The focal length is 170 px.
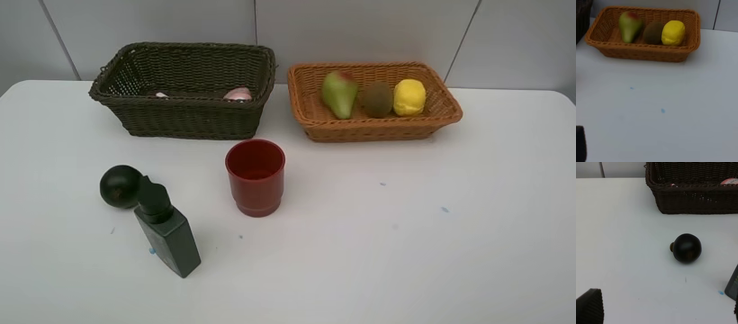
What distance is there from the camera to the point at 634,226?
45.3cm

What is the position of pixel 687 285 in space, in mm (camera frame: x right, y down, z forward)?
(63, 89, 349)

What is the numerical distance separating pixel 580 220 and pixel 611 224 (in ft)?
0.291

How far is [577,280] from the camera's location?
1.176 feet

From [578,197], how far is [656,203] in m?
0.251

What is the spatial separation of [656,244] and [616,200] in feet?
0.701

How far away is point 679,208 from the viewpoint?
1.501 feet

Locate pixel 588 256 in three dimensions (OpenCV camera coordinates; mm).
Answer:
(-160, 31, 395)

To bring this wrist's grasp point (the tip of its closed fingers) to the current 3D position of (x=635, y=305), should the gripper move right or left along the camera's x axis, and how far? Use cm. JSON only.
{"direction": "left", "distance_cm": 5.0}

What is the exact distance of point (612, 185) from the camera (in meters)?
0.567

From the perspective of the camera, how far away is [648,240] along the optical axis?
0.423 meters

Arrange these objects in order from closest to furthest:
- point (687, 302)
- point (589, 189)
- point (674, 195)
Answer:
1. point (687, 302)
2. point (674, 195)
3. point (589, 189)

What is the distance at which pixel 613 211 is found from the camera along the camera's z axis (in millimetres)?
488

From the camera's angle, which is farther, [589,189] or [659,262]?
[589,189]

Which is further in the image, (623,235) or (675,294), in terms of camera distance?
(623,235)

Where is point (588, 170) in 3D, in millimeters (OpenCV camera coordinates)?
(-240, -256, 584)

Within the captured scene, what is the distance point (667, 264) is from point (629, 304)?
0.376ft

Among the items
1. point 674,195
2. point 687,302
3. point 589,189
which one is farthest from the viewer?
point 589,189

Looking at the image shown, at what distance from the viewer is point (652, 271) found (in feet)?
1.216

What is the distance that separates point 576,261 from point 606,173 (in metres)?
0.361

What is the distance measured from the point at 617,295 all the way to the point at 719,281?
0.694 feet

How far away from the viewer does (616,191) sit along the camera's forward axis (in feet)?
1.799

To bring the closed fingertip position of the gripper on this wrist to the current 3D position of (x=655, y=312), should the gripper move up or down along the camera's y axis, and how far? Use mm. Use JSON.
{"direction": "down", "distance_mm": 97}

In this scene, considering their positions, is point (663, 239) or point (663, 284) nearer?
point (663, 284)

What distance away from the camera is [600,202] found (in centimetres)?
51.4

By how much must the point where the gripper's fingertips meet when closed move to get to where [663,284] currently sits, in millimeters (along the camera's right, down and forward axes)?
(4, 55, 248)

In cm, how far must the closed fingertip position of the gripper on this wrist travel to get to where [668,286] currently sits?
25.4
